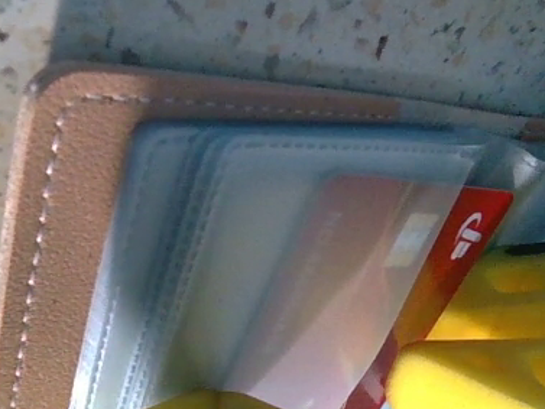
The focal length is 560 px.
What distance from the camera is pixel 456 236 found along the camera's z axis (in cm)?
11.1

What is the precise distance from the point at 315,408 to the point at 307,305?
34 mm

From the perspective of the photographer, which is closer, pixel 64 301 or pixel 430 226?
pixel 64 301

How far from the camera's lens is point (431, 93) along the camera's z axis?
10.1 centimetres

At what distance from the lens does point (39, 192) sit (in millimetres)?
62

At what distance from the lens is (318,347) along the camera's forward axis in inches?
4.13

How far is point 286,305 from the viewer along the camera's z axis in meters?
0.092

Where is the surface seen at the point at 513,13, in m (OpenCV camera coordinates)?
(0.041, -0.033, 0.102)

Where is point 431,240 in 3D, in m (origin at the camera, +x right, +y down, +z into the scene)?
(0.029, 0.007, 0.107)

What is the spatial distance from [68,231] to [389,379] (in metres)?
0.080

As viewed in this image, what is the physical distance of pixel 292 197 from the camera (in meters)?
0.079

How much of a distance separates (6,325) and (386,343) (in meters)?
0.079

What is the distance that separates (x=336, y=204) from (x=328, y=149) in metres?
0.010

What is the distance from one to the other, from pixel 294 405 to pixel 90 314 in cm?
5.4

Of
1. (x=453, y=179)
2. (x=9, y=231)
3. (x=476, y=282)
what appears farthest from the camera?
(x=476, y=282)

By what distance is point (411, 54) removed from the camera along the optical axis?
92 mm

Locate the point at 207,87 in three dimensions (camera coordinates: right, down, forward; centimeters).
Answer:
(-0.8, -1.4, 6.8)

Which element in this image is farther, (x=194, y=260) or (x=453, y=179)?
(x=453, y=179)

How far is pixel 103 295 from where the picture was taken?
0.072 metres

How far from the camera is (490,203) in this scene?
11.0cm

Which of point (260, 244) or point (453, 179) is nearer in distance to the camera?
point (260, 244)

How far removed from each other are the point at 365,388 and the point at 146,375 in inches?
2.43

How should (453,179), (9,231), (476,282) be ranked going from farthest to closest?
(476,282), (453,179), (9,231)
